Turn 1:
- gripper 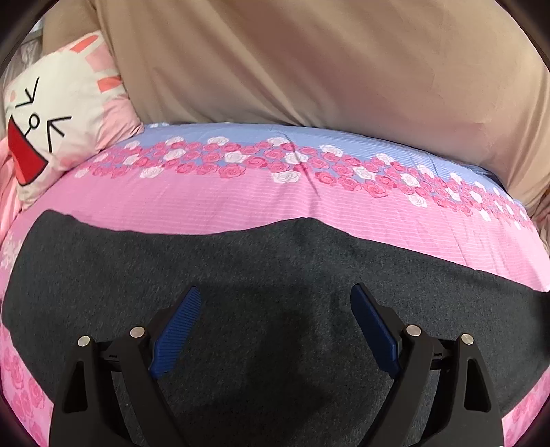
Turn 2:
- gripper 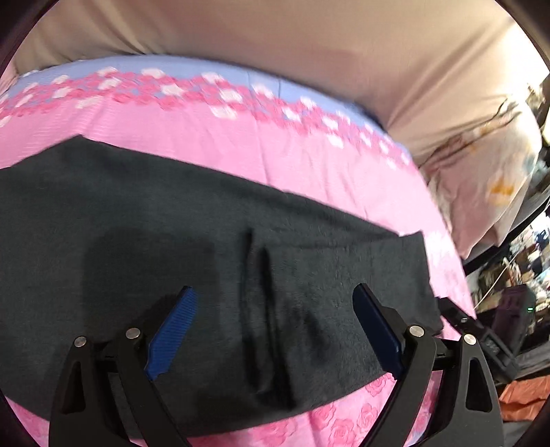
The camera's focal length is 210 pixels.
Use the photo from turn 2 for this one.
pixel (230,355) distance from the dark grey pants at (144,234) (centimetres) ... 9.3
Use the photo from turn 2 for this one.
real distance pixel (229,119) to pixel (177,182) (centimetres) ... 13.2
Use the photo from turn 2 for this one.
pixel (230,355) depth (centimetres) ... 11.0
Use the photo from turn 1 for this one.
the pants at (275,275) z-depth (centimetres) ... 14.8
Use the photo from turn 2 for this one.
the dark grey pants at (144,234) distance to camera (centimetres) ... 12.0
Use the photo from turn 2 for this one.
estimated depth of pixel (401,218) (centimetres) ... 30.9
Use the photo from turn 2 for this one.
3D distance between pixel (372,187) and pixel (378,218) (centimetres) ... 6.5
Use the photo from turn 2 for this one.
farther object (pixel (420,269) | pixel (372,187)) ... pixel (372,187)
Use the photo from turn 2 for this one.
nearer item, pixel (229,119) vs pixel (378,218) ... pixel (229,119)
